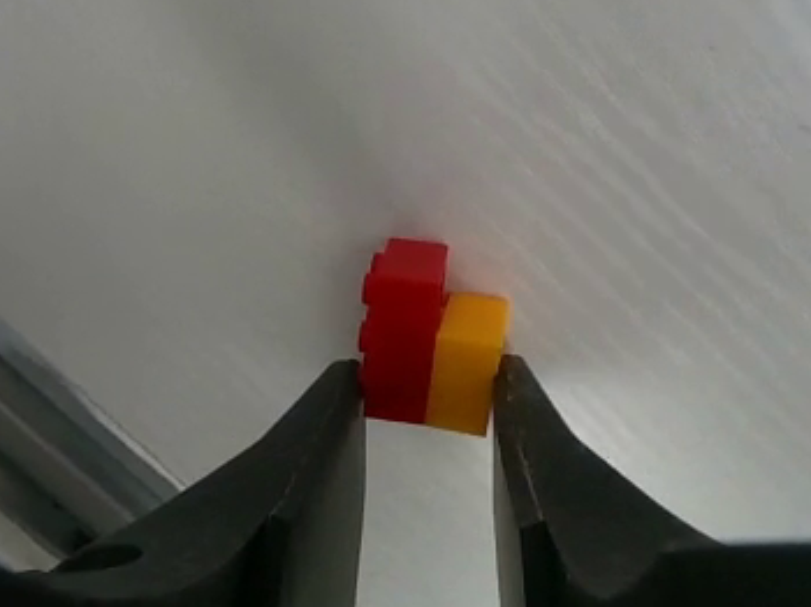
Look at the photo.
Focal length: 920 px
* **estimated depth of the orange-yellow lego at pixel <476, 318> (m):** 0.139
